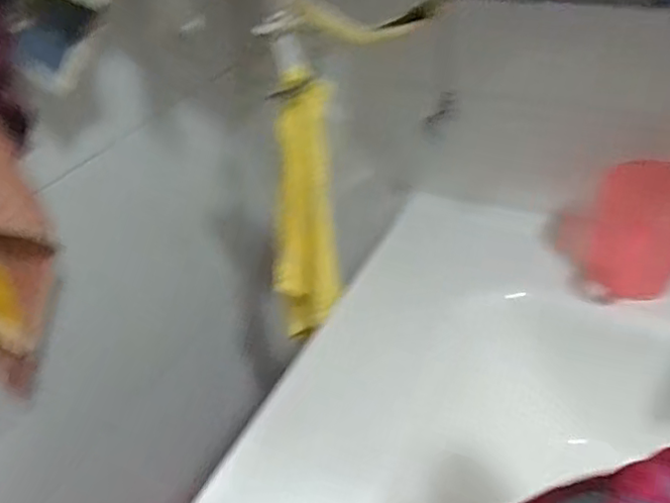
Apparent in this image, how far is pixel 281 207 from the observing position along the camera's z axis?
572 mm

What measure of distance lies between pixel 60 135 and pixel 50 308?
0.15 metres

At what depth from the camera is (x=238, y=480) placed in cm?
44.3

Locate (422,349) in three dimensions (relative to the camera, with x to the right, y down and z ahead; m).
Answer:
(0.079, 0.089, 0.559)

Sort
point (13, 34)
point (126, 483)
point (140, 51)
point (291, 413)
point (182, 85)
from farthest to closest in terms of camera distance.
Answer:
point (126, 483), point (182, 85), point (140, 51), point (291, 413), point (13, 34)

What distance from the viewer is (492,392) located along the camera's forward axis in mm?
537

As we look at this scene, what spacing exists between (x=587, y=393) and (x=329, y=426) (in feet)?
0.72

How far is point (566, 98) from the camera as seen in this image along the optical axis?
0.59 m

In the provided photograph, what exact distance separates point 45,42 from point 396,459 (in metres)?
0.41

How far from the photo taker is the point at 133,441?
73.2 centimetres

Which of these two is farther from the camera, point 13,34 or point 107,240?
point 107,240

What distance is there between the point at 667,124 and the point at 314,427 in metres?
0.42

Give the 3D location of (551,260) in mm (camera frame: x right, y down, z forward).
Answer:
(212, 9, 609)

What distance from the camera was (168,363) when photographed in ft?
2.47

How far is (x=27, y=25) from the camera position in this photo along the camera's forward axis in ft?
1.39

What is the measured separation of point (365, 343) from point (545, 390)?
15.9cm

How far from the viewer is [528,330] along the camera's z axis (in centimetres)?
57.0

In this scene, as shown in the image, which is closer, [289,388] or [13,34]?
[13,34]

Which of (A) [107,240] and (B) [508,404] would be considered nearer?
(B) [508,404]

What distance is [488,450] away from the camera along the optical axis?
502 mm

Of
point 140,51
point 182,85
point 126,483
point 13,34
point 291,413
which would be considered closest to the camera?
point 13,34

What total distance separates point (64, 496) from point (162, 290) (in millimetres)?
245

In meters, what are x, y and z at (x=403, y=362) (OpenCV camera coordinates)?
(0.060, 0.098, 0.547)
